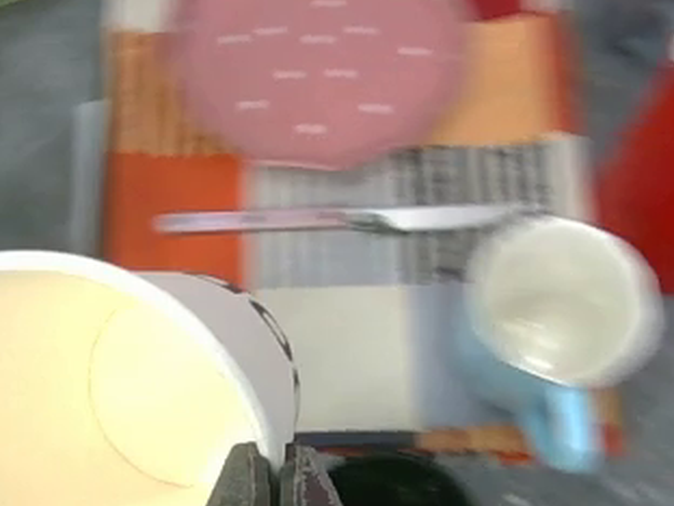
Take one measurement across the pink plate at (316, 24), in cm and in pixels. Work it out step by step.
Physical size ≈ 19.3 cm
Edge pixels: (169, 29), (464, 53)
Size in the image = √((464 - 169)² + (53 - 29)²) = 296 px
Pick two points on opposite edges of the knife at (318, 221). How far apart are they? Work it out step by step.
Physical size ≈ 21.9 cm
Edge pixels: (156, 225), (508, 217)
Size in the image = √((508 - 156)² + (225 - 217)²) = 352 px
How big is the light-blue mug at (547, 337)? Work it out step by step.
Physical size ≈ 10.5 cm
Edge pixels: (512, 412), (597, 230)
Size in the image = √((597 - 512)² + (412 - 230)²) = 201 px
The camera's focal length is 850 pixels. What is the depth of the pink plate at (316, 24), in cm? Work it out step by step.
Distance from the camera = focal length · physical size / size in the image = 850 · 19.3 / 296 = 55.4 cm
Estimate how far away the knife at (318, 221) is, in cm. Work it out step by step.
Distance from the camera = focal length · physical size / size in the image = 850 · 21.9 / 352 = 52.9 cm
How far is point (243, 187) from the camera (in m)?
0.53
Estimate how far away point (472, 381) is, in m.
0.48
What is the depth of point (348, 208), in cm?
52.7
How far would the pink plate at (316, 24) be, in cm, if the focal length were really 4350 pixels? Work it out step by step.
Distance from the camera = focal length · physical size / size in the image = 4350 · 19.3 / 296 = 283.6 cm
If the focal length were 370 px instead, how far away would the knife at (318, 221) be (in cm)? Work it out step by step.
Distance from the camera = focal length · physical size / size in the image = 370 · 21.9 / 352 = 23.0 cm
